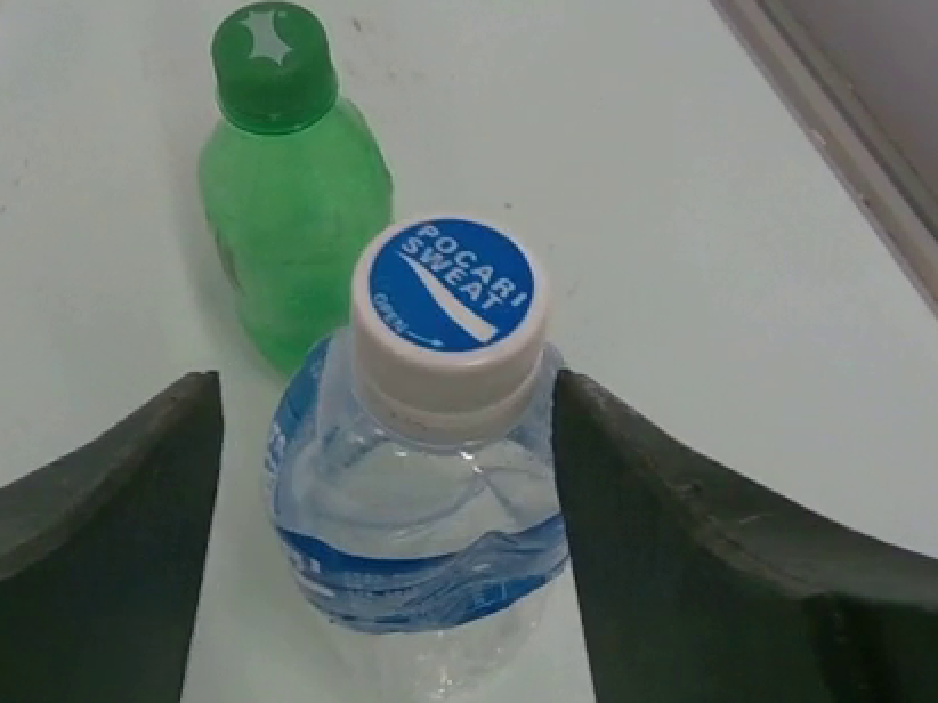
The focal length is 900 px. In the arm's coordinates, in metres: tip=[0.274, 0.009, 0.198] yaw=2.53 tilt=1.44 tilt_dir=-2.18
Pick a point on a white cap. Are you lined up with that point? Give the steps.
White cap: at (450, 297)
Where the gripper would land if it went straight down: (384, 393)
Gap right in the picture ≈ 0.012 m
Gap up in the picture ≈ 0.013 m
Picture right, in the arm's axes = (cos(yaw), sin(yaw)) = (cos(2.53), sin(2.53)) = (-0.819, 0.574)
Picture up, in the arm's axes = (-sin(yaw), cos(yaw)) = (-0.574, -0.819)
Move = gap right · picture right + gap up · picture up = 0.012 · (-0.819, 0.574) + 0.013 · (-0.574, -0.819) = (-0.017, -0.004) m
New position = tip + move = (0.274, 0.009) + (-0.017, -0.004) = (0.257, 0.005) m
Distance to move = √((-0.017)² + (-0.004)²) = 0.017 m
Lined up (within 0.02 m)? 0.017 < 0.02, so yes
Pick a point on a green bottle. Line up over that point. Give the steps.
Green bottle: at (293, 167)
Where the gripper would land if it went straight down: (384, 393)
Gap right in the picture ≈ -0.029 m
Gap up in the picture ≈ 0.094 m
Picture right, in the arm's axes = (cos(yaw), sin(yaw)) = (cos(2.53), sin(2.53)) = (-0.819, 0.574)
Picture up, in the arm's axes = (-sin(yaw), cos(yaw)) = (-0.574, -0.819)
Move = gap right · picture right + gap up · picture up = -0.029 · (-0.819, 0.574) + 0.094 · (-0.574, -0.819) = (-0.030, -0.094) m
New position = tip + move = (0.274, 0.009) + (-0.030, -0.094) = (0.244, -0.085) m
Distance to move = √((-0.030)² + (-0.094)²) = 0.099 m
Lined up already (within 0.02 m)? 0.099 ≥ 0.02, so no
